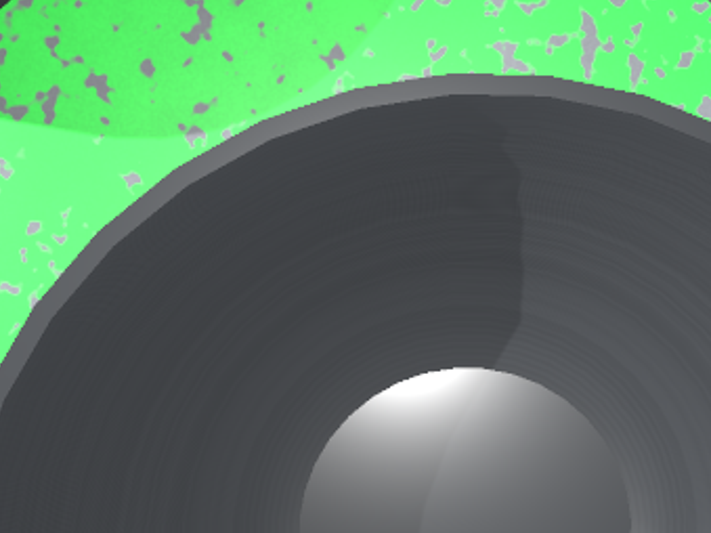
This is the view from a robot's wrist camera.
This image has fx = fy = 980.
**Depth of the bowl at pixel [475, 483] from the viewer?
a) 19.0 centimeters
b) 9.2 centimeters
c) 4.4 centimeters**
a)

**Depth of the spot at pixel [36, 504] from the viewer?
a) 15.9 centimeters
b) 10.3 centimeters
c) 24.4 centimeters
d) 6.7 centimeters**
a)

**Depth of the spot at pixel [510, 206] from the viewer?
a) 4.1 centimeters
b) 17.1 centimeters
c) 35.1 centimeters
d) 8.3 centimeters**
b)

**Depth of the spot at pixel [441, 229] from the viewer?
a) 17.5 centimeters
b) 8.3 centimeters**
a)

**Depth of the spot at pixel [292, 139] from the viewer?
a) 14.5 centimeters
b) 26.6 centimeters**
a)

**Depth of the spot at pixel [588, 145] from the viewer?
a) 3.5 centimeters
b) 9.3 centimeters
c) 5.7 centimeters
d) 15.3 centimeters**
d)

